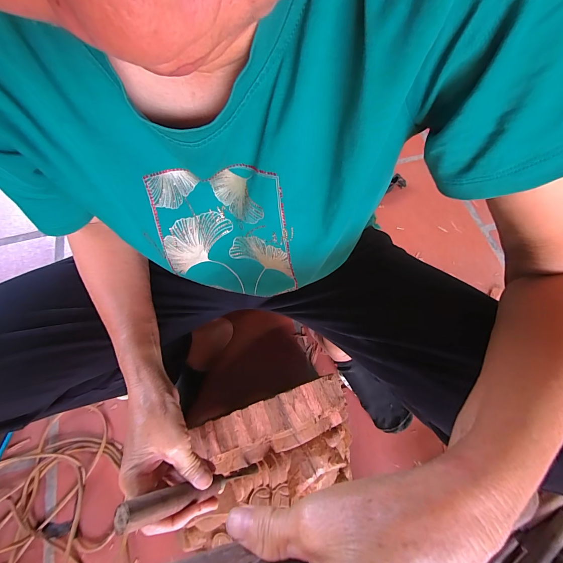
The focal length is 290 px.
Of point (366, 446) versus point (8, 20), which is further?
point (366, 446)

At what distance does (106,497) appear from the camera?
507 mm

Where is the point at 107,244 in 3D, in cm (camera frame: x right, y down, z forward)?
(-19.3, -4.2, 32.1)

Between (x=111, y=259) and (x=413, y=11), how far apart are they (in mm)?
328

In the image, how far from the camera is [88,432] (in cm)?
54.6

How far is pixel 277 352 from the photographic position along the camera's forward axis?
0.620 m

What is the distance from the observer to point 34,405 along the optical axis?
0.933 feet

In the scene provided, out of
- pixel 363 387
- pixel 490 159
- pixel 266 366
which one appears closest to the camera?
pixel 490 159

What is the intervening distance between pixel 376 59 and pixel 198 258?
210 millimetres

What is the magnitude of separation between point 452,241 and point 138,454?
75.9 centimetres

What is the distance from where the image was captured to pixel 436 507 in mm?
127

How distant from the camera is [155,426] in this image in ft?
0.872

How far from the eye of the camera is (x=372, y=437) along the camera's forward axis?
0.558 meters

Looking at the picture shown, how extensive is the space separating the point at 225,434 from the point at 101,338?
18.8cm

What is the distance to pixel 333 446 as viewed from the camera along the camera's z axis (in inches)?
15.21

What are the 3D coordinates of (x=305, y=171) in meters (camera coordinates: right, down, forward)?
(0.017, -0.078, 0.204)

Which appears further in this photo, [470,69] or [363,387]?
[363,387]

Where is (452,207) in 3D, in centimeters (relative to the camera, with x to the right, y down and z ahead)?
(44.0, -19.0, 74.2)

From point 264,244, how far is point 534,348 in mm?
209

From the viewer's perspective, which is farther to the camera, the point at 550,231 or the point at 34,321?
the point at 34,321

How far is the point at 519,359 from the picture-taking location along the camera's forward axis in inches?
7.23

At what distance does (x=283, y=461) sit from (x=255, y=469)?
0.036 metres

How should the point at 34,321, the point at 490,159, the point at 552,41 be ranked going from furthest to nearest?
the point at 34,321
the point at 490,159
the point at 552,41
